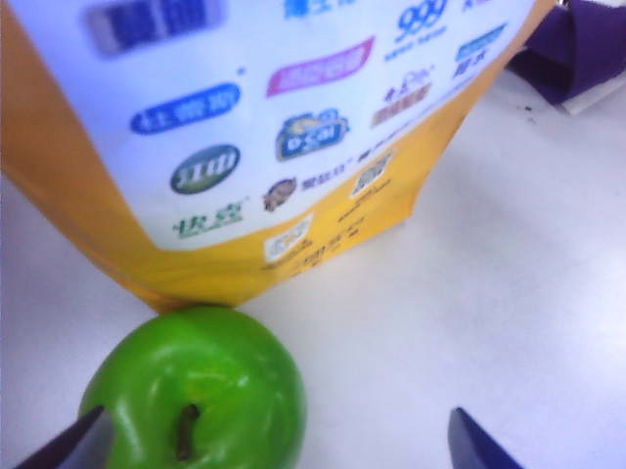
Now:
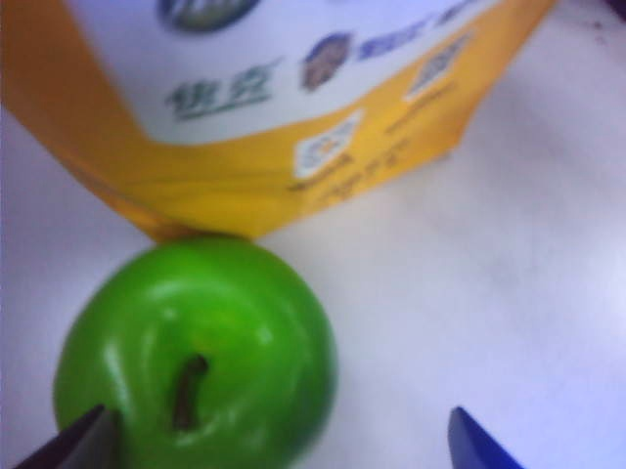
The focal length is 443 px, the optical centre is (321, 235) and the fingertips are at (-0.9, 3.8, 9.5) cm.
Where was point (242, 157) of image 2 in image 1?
[225, 253]
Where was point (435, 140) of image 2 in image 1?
[392, 211]
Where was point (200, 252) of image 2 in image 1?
[194, 320]
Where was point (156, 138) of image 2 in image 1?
[165, 248]
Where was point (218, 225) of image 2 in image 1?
[207, 297]
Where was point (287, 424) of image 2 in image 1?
[266, 452]
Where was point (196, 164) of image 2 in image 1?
[192, 260]
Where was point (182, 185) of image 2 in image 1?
[180, 271]
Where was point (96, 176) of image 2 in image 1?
[119, 271]
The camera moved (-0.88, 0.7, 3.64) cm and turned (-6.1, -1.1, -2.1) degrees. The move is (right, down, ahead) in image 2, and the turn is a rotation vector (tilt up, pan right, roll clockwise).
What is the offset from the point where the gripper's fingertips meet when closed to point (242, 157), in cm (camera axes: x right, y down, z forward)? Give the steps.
Match in image 1: (225, 253)
Lens distortion: small
With the camera's turn undone = (225, 253) rotated by (6.1, 1.1, 2.1) degrees = (234, 202)
Shift in y = 202 - 157 = 45 px
Pixels from centre = 202 - 235 = -33 px
Depth = (focal length * move down - pixels from centre * move ahead) / shift = (443 * 0.7 - (-33) * 3.64) / 45 = (310.1 - (-120.12)) / 45 = 430.22 / 45 = 9.6 cm
Right of the camera = (x - centre x) * depth / focal length = (242 - 321) * 9.6 / 443 = -1.7 cm
Down from the camera = (y - centre y) * depth / focal length = (157 - 235) * 9.6 / 443 = -1.7 cm
Offset = (right, down, depth) - fingertips = (-1.7, -1.7, 9.6) - (-0.9, 3.8, 9.5) = (-0.8, -5.5, 0.1) cm
If I closed now, would that point be between the fingertips? no
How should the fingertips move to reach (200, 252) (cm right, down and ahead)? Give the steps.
Match in image 1: (194, 320)
Lens distortion: small
With the camera's turn undone = (194, 320) rotated by (6.1, 1.1, 2.1) degrees = (203, 267)
Shift in y = 267 - 252 = 15 px
Pixels from centre = 267 - 235 = 32 px
Depth = (focal length * move down - pixels from centre * move ahead) / shift = (443 * 0.7 - 32 * 3.64) / 15 = (310.1 - 116.48) / 15 = 193.62 / 15 = 12.9 cm
Right of the camera = (x - centre x) * depth / focal length = (200 - 321) * 12.9 / 443 = -3.5 cm
Down from the camera = (y - centre y) * depth / focal length = (252 - 235) * 12.9 / 443 = 0.5 cm
Offset = (right, down, depth) - fingertips = (-3.5, 0.5, 12.9) - (-0.9, 3.8, 9.5) = (-2.6, -3.3, 3.4) cm
If I closed now, would that point be between the fingertips? no
